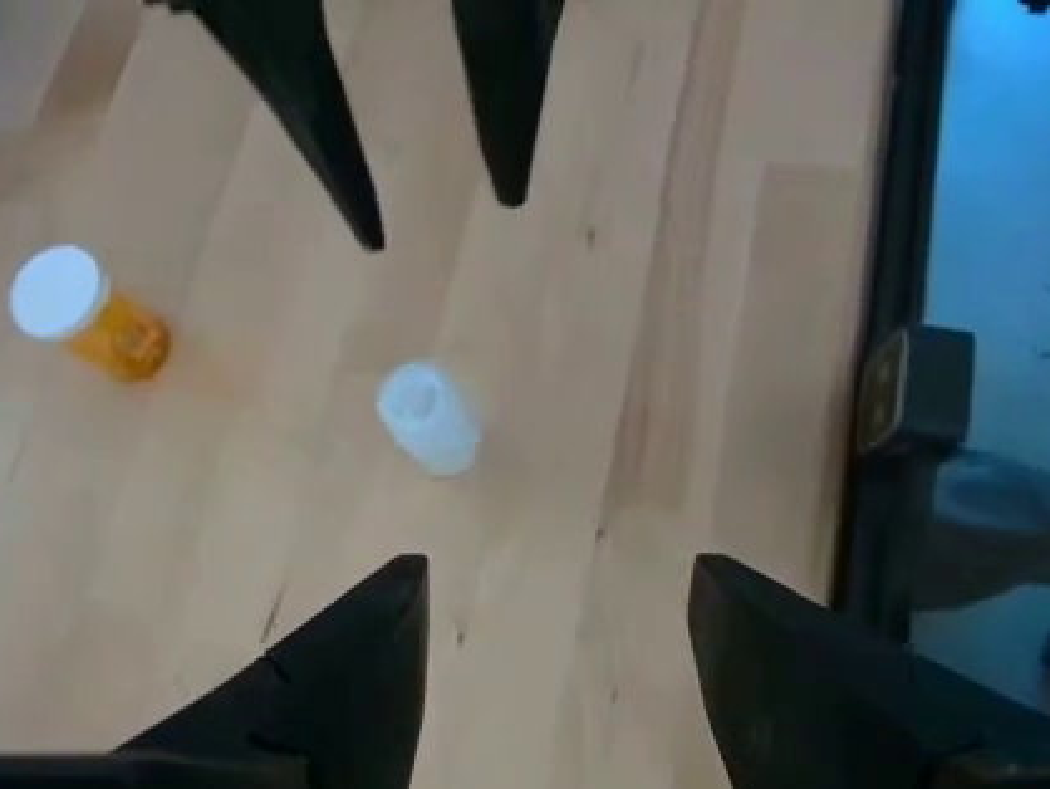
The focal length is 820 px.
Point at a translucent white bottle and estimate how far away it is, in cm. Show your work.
Position in the image: (420, 405)
Edges: (398, 444), (464, 394)
Span in pixels = sqrt((464 - 398)^2 + (444 - 394)^2) = 83 px
Real span ≈ 3.6 cm
Depth = focal length * real span / span in pixels = 820 * 3.6 / 83 = 35.6 cm
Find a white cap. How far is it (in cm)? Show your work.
Position in the image: (59, 287)
Edges: (12, 315), (100, 272)
Span in pixels = sqrt((100 - 12)^2 + (315 - 272)^2) = 98 px
Real span ≈ 4.5 cm
Depth = focal length * real span / span in pixels = 820 * 4.5 / 98 = 37.7 cm
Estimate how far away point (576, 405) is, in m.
0.38
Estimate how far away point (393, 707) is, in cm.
8.6
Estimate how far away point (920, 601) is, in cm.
32.7
